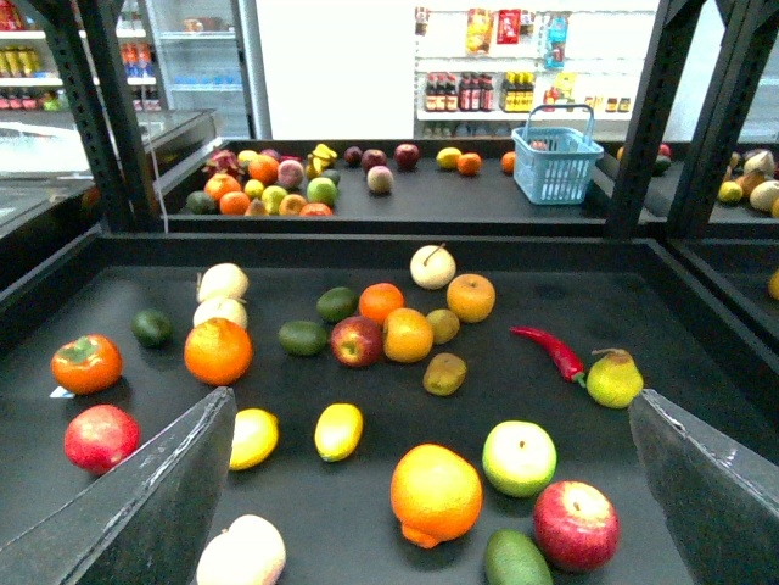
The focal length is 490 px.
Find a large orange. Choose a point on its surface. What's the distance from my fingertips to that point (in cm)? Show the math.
Where the fingertips would meet: pixel (427, 407), depth: about 10.0 cm
Large orange: pixel (436, 494), depth: about 48.5 cm
Forward = object depth - fingertip depth = 48.5 - 10.0 = 38.5 cm
Right of the fingertips: about 3.9 cm
Down from the fingertips: about 17.4 cm
Distance = sqrt(forward^2 + right^2 + down^2) = sqrt(38.5^2 + 3.9^2 + 17.4^2) = 42.4 cm
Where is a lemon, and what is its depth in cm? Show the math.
Location: (253, 436)
Opposite edges: (252, 467), (260, 408)
Apparent size = sqrt((260 - 252)^2 + (467 - 408)^2) = 60 px
True size: about 7.3 cm
Distance = focal length * true size / apparent size = 490 * 7.3 / 60 = 59.6 cm
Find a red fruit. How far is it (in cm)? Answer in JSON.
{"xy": [100, 436], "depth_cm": 56.3}
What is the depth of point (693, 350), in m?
0.823
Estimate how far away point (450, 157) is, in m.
1.891
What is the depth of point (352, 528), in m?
0.538
